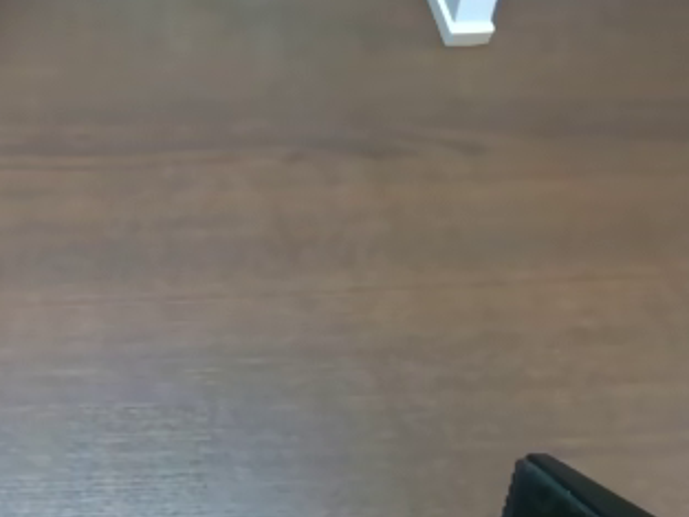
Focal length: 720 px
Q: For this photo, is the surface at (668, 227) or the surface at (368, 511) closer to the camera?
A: The surface at (368, 511).
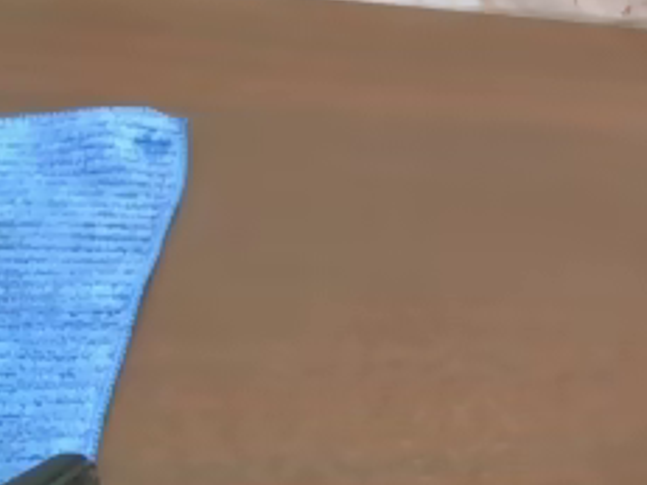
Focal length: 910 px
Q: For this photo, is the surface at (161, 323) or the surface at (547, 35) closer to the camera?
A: The surface at (161, 323).
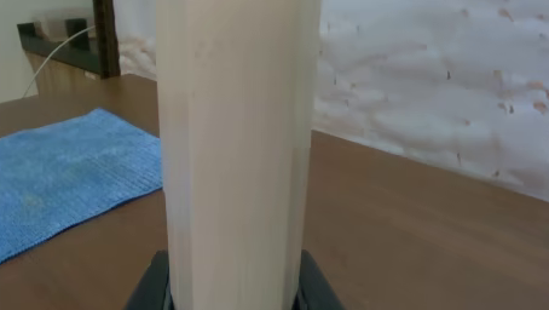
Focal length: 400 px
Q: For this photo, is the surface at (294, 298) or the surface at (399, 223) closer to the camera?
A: The surface at (294, 298).
